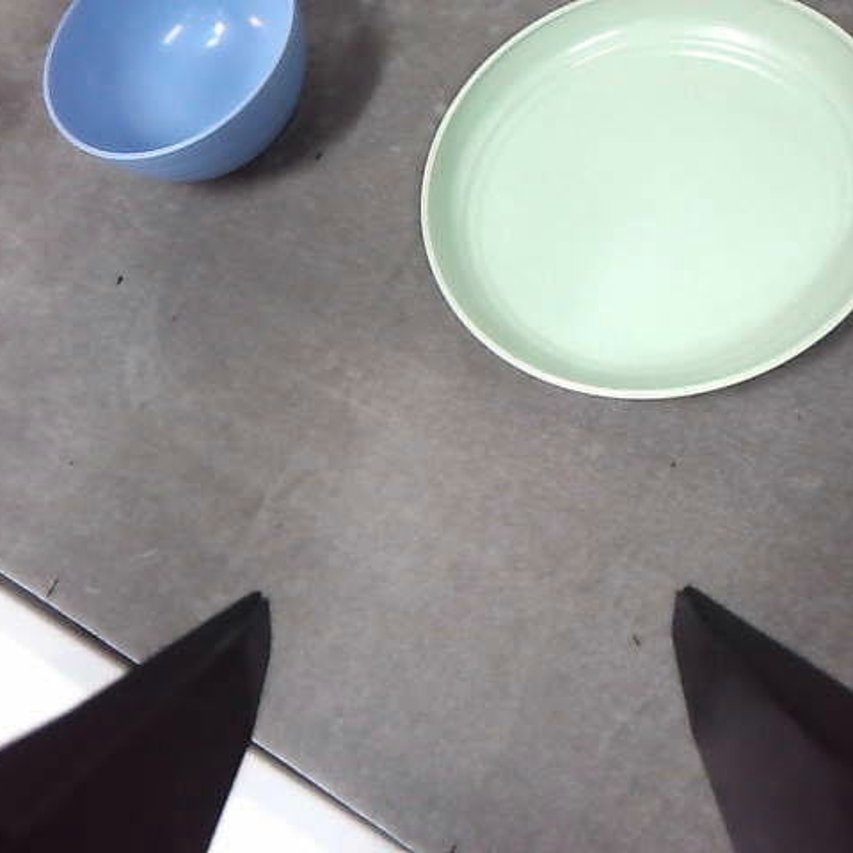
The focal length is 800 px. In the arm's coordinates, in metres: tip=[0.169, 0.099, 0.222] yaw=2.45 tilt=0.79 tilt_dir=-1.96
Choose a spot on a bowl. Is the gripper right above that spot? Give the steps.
Bowl: at (173, 79)
Spot straight below the gripper: (619, 689)
Error right in the image ≈ -0.222 m
Error up in the image ≈ 0.316 m
Image right, in the arm's axes = (cos(yaw), sin(yaw)) = (cos(2.45), sin(2.45)) = (-0.770, 0.638)
Image up, in the arm's axes = (-sin(yaw), cos(yaw)) = (-0.638, -0.770)
Move = error right * image right + error up * image up = -0.222 * (-0.770, 0.638) + 0.316 * (-0.638, -0.770) = (-0.031, -0.385) m
Target = tip + move = (0.169, 0.099) + (-0.031, -0.385) = (0.138, -0.286) m
Length of the move = sqrt((-0.031)^2 + (-0.385)^2) = 0.386 m
Lined up (within 0.02 m)? 0.386 >= 0.02, so no
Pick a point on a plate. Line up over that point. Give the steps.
Plate: at (667, 185)
Spot straight below the gripper: (619, 689)
Error right in the image ≈ 0.034 m
Error up in the image ≈ 0.215 m
Image right, in the arm's axes = (cos(yaw), sin(yaw)) = (cos(2.45), sin(2.45)) = (-0.770, 0.638)
Image up, in the arm's axes = (-sin(yaw), cos(yaw)) = (-0.638, -0.770)
Move = error right * image right + error up * image up = 0.034 * (-0.770, 0.638) + 0.215 * (-0.638, -0.770) = (-0.163, -0.144) m
Target = tip + move = (0.169, 0.099) + (-0.163, -0.144) = (0.006, -0.045) m
Length of the move = sqrt((-0.163)^2 + (-0.144)^2) = 0.217 m
Lined up before moving (within 0.02 m)? 0.217 >= 0.02, so no
